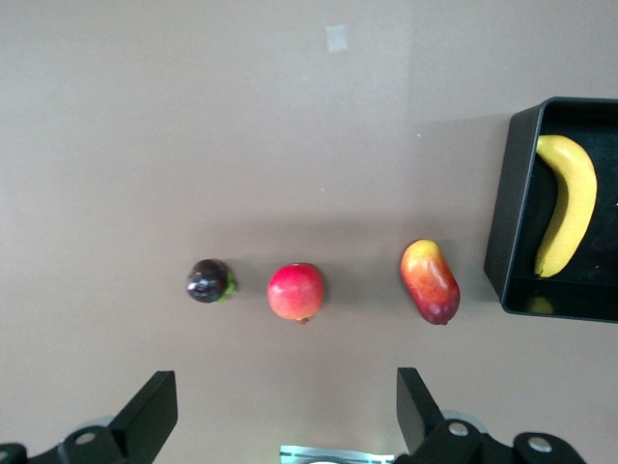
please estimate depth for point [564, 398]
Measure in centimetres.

57.3

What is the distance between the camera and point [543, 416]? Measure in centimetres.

58.5

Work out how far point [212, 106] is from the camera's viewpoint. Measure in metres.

0.510

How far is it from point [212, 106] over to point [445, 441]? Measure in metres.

0.502

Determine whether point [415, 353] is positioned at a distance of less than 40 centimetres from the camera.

No.

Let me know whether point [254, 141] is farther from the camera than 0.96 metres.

No.

